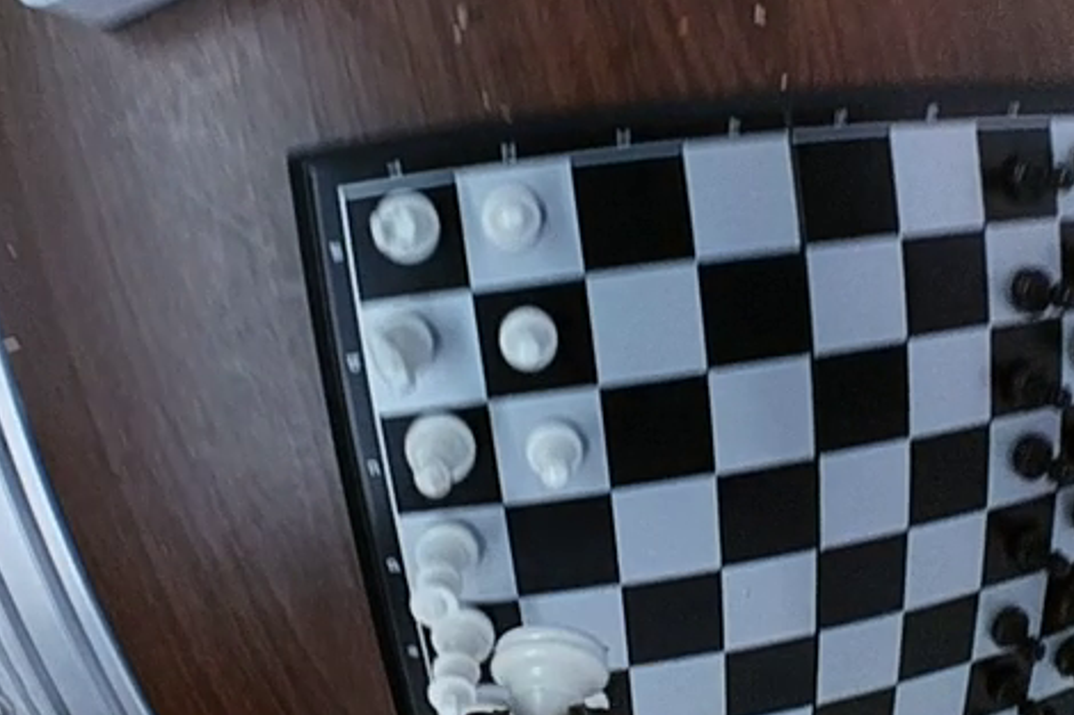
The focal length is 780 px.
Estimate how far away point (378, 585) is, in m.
0.23
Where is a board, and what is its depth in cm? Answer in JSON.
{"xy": [773, 275], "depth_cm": 21.3}
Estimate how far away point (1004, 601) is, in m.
0.23
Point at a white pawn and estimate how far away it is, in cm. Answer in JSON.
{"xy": [554, 446], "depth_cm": 21.6}
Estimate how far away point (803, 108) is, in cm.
20.6
